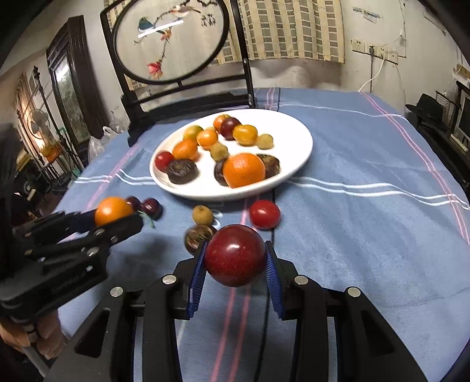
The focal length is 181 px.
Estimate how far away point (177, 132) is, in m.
0.328
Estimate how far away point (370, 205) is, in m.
0.177
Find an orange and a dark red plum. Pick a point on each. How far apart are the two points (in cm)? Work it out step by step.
Orange: at (113, 210), depth ≈ 12.6 cm
Dark red plum: at (235, 255), depth ≈ 9.3 cm
Difference across the image ≈ 10.4 cm
Depth difference = 12.6 - 9.3 = 3.3 cm
Distance = √(difference across the image² + depth difference²) = √(10.4² + 3.3²) = 10.9 cm
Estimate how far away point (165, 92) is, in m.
0.380
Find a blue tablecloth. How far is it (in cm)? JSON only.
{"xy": [367, 235], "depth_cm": 15.4}
